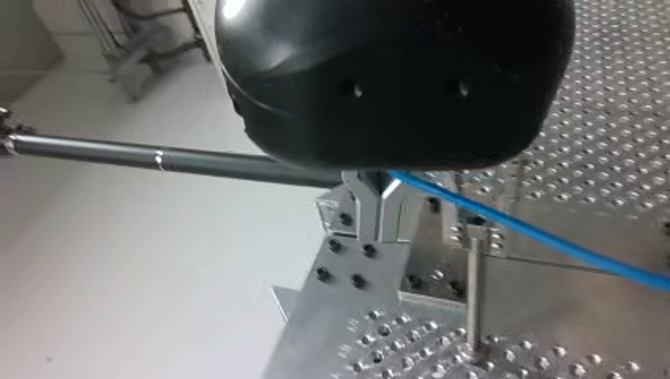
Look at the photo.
So how far away from us is the surface at x=575, y=207 in this picture (meters)? A rough figure will do. Answer in JSON.
Answer: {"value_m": 0.4}
In the actual world, the surface at x=650, y=234 is how far from the surface at x=574, y=330 (meters)? A rough figure will do. Answer in JSON.
Answer: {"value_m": 0.1}
From the camera's point of view, which is nearer: the surface at x=10, y=95 or the surface at x=574, y=330? Answer in JSON.
Answer: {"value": "surface at x=574, y=330"}
How far away from the viewer does the surface at x=35, y=103 sit (meters)? A rough figure will do. Answer in JSON.
Answer: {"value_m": 2.3}
